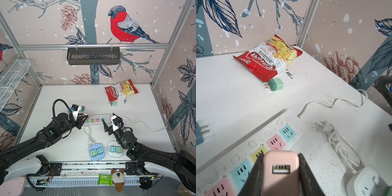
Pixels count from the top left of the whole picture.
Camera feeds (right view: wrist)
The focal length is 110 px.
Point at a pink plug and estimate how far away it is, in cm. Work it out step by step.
Position in the image: (280, 171)
Edges: (263, 173), (298, 173)
Apparent size = 298 - 263 = 35 px
Real size ≈ 2.4 cm
Distance from the camera = focal length * real size / apparent size = 110 * 2.4 / 35 = 7.5 cm
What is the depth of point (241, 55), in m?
0.476
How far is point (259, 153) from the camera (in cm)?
23.4
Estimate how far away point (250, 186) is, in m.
0.062
